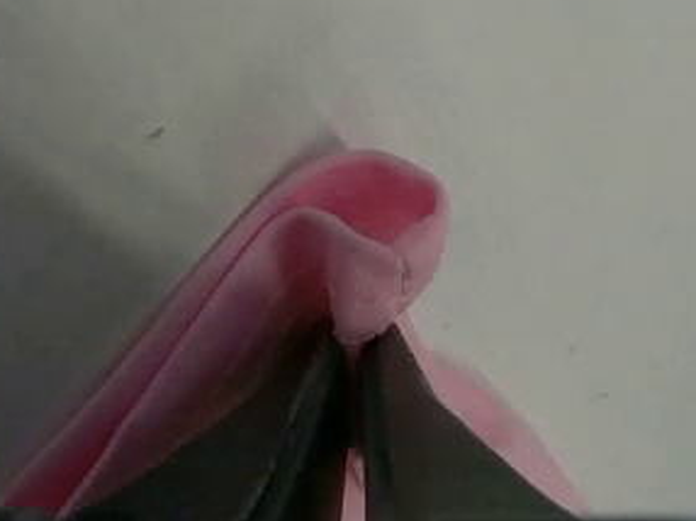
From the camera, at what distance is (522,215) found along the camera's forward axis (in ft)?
0.585

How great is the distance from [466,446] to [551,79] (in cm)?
9.6

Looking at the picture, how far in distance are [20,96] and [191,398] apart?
0.047 meters

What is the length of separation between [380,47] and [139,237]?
45mm

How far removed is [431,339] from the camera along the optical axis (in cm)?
17.2

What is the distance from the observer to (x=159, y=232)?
0.122 meters

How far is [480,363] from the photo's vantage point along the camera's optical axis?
0.187 metres

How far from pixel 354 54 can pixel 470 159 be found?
0.036 meters

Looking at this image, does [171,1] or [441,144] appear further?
[441,144]

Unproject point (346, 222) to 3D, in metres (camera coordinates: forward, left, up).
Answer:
(0.141, 0.000, 0.006)

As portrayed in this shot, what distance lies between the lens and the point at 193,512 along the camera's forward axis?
7.7 centimetres

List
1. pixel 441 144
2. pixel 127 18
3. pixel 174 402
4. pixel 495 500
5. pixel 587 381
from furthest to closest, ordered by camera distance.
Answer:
1. pixel 587 381
2. pixel 441 144
3. pixel 174 402
4. pixel 127 18
5. pixel 495 500

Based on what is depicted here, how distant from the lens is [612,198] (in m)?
0.200

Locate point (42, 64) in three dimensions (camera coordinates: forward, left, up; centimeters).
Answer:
(10.4, 3.3, 2.1)

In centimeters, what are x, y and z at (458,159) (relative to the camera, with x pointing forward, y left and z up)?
(15.9, -1.9, 1.7)

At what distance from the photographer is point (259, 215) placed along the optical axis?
0.431 feet

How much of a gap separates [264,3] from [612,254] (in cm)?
11.6

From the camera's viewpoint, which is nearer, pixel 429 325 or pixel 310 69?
pixel 310 69

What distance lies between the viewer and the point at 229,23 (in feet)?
0.388

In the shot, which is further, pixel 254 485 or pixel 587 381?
pixel 587 381

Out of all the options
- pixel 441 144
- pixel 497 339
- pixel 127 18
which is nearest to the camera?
pixel 127 18

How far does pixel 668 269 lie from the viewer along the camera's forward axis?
0.231 m

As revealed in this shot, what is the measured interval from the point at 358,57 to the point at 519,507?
0.077 m
